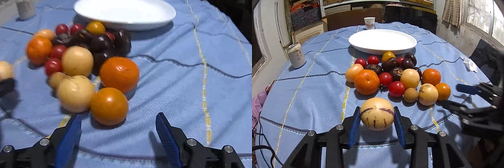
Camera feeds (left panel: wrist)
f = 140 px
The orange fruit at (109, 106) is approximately 0.037 m in width.
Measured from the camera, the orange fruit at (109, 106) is 0.123 m away.
